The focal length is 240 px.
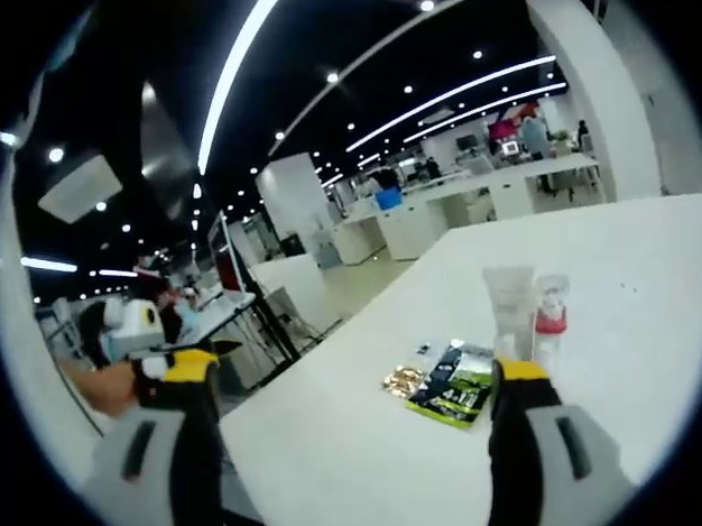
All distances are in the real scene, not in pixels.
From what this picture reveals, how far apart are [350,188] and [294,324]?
3.93m

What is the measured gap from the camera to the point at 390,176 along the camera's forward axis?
151.35 inches

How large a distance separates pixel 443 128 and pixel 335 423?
20.527ft

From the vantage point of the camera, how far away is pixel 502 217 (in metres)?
1.85

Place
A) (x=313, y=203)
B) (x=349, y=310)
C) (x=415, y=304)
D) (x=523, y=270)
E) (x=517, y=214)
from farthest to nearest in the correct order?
1. (x=313, y=203)
2. (x=349, y=310)
3. (x=517, y=214)
4. (x=415, y=304)
5. (x=523, y=270)

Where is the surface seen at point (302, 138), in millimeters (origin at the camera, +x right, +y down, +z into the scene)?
(-991, -2502, 4186)

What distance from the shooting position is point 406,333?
48.4 centimetres

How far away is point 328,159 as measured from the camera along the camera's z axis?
506.4 centimetres

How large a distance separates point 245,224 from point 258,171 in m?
1.22

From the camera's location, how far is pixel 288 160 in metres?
4.39

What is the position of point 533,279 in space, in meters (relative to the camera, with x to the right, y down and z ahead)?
(0.177, 0.017, 0.177)

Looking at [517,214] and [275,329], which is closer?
[275,329]

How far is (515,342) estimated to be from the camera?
19.1cm

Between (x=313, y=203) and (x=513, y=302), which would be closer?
(x=513, y=302)

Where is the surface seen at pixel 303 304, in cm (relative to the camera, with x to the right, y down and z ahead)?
(-42.1, 36.7, 202.8)

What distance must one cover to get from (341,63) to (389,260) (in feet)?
9.28

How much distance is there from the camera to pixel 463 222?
10.127 feet

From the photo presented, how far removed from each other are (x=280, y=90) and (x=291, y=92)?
0.18m

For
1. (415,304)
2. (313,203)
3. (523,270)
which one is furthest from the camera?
(313,203)

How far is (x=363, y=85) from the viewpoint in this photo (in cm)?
297.6

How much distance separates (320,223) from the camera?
14.313 ft

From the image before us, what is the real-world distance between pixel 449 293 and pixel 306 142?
191.07 inches
